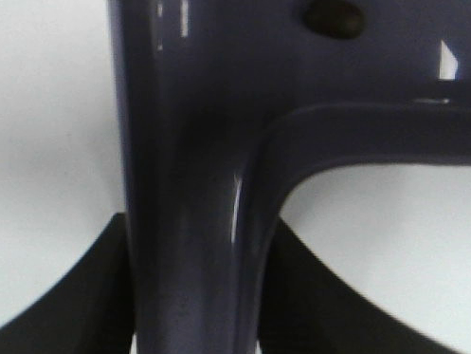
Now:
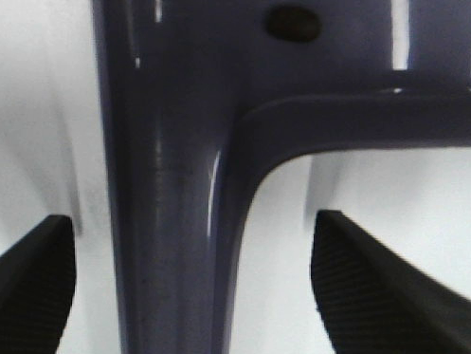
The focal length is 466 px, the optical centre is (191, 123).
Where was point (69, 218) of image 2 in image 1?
on the gripper
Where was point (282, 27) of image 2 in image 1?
moved
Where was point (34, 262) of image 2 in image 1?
on the gripper
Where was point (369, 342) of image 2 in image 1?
on the gripper
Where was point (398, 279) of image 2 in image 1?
on the gripper
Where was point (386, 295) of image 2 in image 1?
on the gripper
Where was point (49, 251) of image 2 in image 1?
on the gripper
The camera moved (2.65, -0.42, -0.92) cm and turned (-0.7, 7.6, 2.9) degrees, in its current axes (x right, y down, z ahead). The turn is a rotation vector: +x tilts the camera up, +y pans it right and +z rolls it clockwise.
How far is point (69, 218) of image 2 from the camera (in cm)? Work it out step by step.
In image 1: it moves with the camera, so can't triangulate
Estimated depth ≈ 11.3 cm
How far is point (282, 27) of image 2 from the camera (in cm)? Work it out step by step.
In image 1: it moved, so can't triangulate
Estimated depth ≈ 11.2 cm
